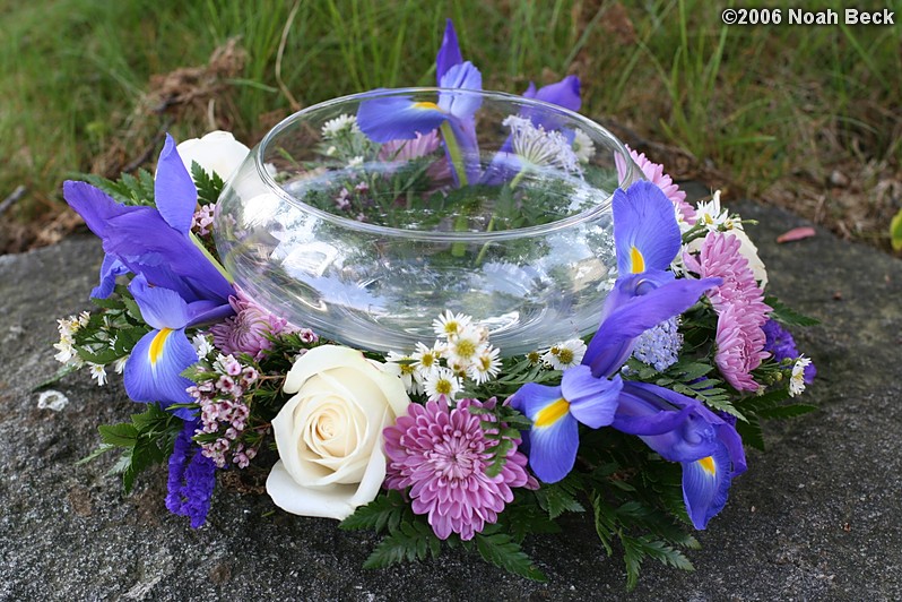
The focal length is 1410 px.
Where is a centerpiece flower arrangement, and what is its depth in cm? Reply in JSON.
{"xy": [451, 384], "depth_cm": 63.8}
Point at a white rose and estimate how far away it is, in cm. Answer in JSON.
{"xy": [332, 433], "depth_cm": 64.7}
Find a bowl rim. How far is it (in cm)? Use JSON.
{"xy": [442, 235], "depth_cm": 64.7}
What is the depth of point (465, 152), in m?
0.822
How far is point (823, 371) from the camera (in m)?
0.836
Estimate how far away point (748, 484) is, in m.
0.733
